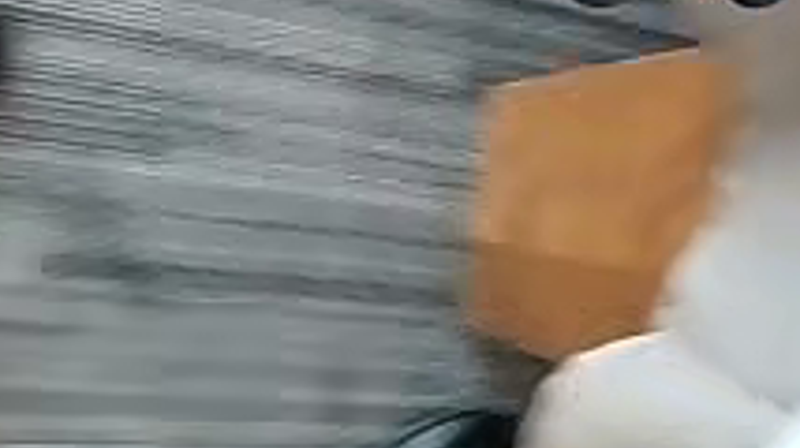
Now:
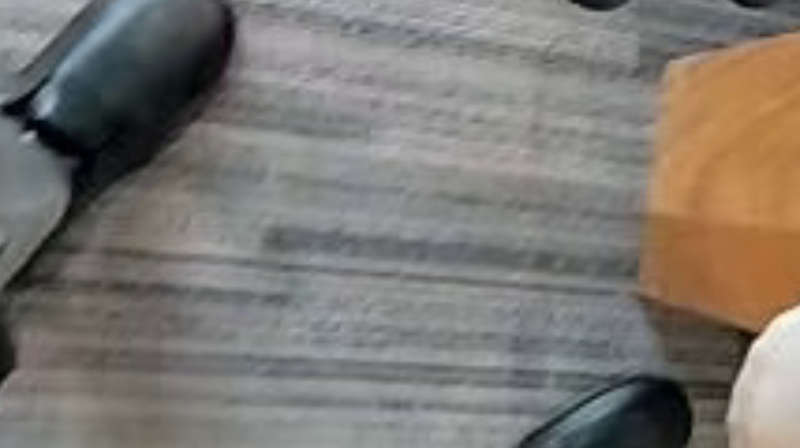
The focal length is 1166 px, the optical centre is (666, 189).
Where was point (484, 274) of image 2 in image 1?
[290, 301]
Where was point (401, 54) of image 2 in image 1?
[197, 67]
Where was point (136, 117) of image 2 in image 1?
out of view
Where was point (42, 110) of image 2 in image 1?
out of view
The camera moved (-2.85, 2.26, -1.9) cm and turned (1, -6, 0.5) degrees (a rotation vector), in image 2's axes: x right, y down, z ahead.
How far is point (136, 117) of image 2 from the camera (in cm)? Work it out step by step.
Match in image 1: out of view, so can't triangulate
Estimated depth: about 53.2 cm
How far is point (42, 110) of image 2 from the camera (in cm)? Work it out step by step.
Match in image 1: out of view, so can't triangulate
Estimated depth: about 51.2 cm
